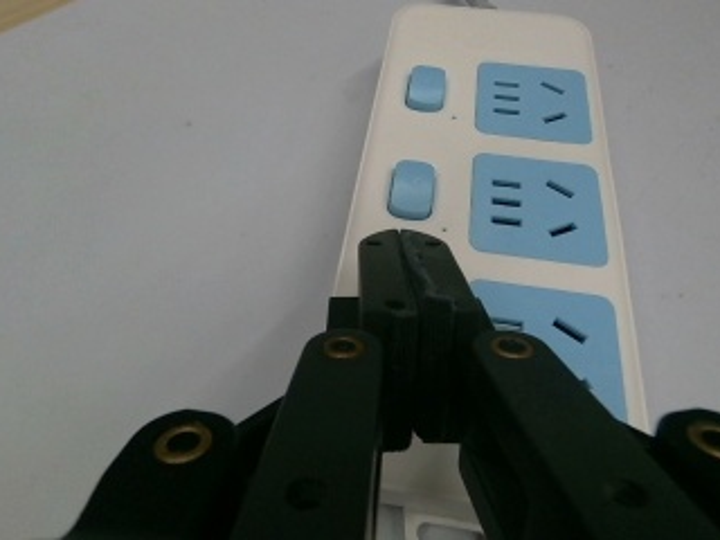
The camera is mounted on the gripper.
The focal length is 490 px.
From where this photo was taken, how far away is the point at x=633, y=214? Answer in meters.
The camera is 0.166 meters from the point at x=633, y=214.
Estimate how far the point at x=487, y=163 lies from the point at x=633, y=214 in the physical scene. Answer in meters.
Estimated: 0.065 meters.
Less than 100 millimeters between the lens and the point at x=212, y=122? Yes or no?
no
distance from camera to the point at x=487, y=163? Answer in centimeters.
13.8 centimeters or so.
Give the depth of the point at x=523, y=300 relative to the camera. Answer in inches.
4.5 inches from the camera.
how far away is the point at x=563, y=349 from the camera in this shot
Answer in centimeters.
Depth: 10.8 centimeters.
